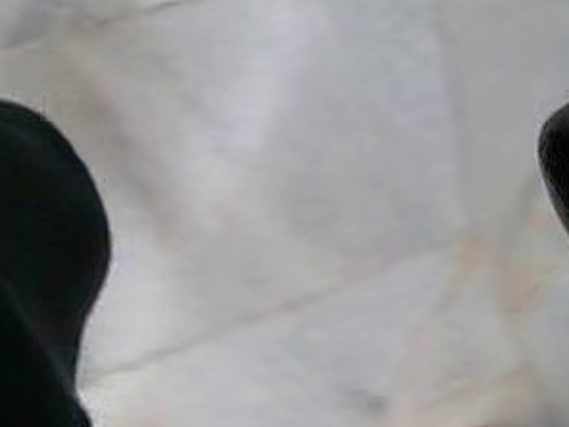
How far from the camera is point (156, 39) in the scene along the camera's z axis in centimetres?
71.4

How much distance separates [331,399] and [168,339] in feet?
0.533

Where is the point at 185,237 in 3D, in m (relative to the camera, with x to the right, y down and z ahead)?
(-0.091, 0.022, 0.703)

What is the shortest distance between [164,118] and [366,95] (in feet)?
0.672

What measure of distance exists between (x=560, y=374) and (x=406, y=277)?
0.620ft

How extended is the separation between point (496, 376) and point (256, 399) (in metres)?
0.244

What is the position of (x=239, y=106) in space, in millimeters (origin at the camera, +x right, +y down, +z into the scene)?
(-44, -102, 732)

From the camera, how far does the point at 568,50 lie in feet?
2.776

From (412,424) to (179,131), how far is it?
0.351 meters

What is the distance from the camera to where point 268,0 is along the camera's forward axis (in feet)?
2.474

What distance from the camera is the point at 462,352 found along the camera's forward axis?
0.772 metres

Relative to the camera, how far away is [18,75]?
67.3cm

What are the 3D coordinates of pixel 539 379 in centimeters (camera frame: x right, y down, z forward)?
(25.0, 16.4, 79.4)

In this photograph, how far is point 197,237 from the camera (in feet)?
2.317

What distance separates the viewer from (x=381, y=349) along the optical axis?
2.451 feet

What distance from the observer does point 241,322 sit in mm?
709

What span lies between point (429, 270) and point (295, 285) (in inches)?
5.45

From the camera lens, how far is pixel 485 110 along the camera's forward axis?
2.660ft
